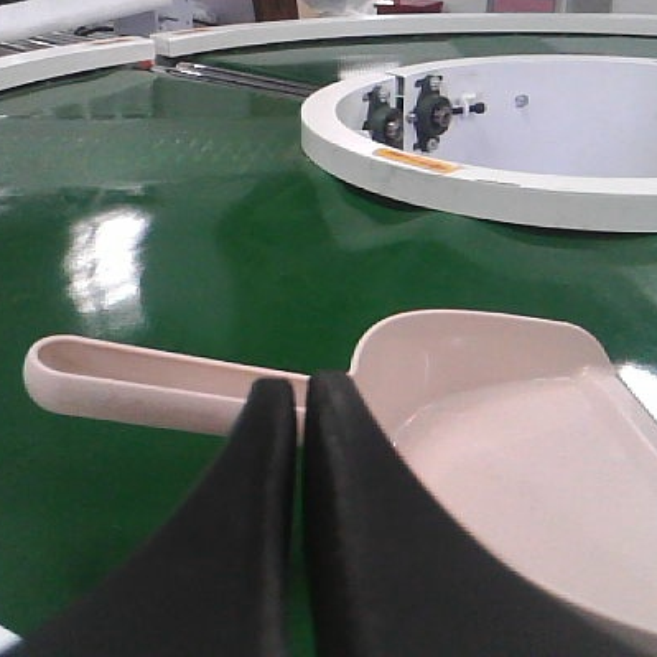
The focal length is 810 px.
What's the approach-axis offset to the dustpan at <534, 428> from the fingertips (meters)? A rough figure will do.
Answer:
The forward distance from the fingertips along the gripper's pointing direction to the dustpan at <534, 428> is 0.23 meters.
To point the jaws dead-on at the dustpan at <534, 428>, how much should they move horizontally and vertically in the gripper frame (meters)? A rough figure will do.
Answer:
Aligning the claw with the dustpan at <534, 428> in gripper coordinates takes 0.12 meters to the right and 0.17 meters down.
